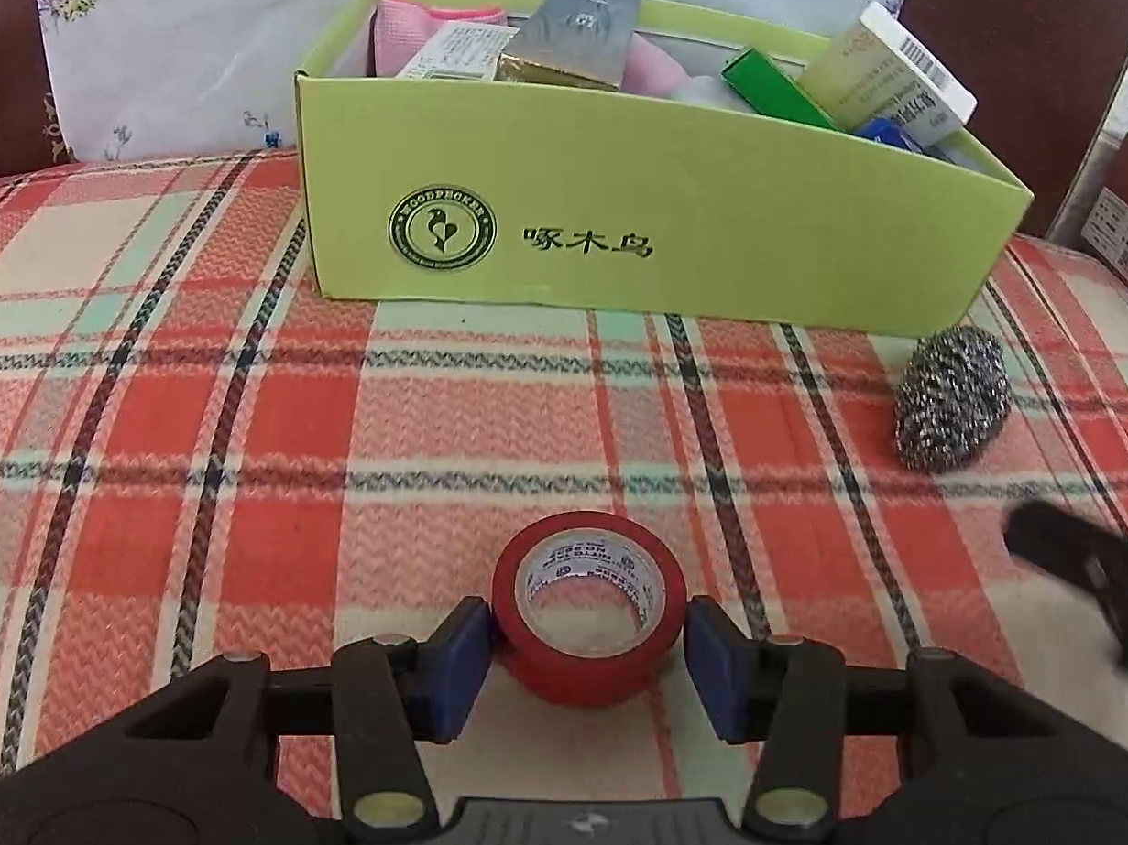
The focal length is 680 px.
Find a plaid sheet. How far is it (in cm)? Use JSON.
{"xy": [136, 456], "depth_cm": 17.9}
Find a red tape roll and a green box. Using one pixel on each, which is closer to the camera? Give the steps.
Red tape roll: pixel (605, 547), depth ≈ 16.8 cm
Green box: pixel (447, 191), depth ≈ 20.7 cm
Comparison: 16.8 < 20.7
Answer: red tape roll
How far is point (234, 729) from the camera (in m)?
0.072
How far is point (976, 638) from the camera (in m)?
0.190
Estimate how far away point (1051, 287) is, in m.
0.359
